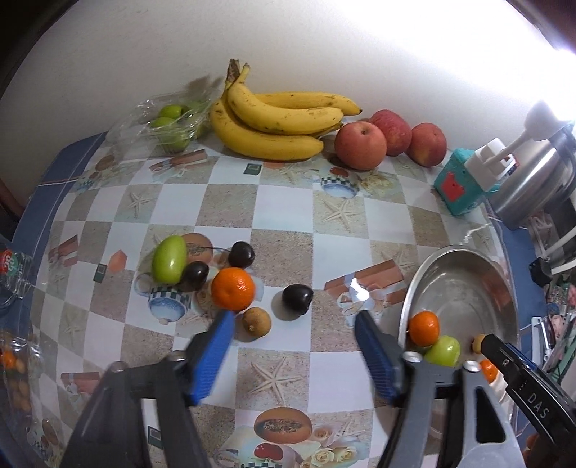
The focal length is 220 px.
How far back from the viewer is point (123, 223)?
22.8 centimetres

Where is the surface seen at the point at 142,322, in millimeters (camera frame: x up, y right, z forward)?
(-72, -156, 186)

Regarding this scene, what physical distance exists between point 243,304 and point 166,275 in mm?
79

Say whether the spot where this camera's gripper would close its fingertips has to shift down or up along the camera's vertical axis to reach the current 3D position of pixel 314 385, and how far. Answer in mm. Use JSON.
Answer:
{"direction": "down", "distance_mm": 87}

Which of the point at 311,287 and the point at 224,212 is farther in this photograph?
the point at 224,212

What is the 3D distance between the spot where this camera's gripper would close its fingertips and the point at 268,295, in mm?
84

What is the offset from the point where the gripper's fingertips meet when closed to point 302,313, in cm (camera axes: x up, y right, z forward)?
(-1.8, 1.0, 6.3)

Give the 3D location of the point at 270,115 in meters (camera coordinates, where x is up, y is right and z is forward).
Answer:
(0.175, -0.027, 0.240)

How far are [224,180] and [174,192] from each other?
0.226 feet

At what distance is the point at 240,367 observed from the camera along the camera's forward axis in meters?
0.180

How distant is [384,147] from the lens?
0.845 ft

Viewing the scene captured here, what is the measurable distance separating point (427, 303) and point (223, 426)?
0.251 metres

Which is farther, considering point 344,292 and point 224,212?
point 224,212

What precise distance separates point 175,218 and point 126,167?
0.174 meters

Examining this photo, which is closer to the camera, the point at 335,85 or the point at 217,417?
the point at 217,417

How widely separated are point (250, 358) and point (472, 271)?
0.296 metres

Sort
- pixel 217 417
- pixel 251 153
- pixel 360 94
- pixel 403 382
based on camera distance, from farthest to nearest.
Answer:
pixel 360 94 > pixel 251 153 > pixel 217 417 > pixel 403 382

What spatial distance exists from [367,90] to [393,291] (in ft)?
1.101

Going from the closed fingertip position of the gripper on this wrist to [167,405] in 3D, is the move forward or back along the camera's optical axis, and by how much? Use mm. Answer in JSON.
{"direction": "back", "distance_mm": 84}

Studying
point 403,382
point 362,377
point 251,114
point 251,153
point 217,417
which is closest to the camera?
point 403,382

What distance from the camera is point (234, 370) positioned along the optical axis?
0.585ft

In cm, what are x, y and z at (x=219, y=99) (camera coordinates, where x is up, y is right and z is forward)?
(22.1, -10.3, 25.0)

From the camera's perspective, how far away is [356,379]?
182mm

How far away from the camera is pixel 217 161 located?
0.279m

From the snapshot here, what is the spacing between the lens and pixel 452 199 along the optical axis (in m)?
0.269

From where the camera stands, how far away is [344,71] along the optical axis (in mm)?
270

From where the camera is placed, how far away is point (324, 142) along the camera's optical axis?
0.316m
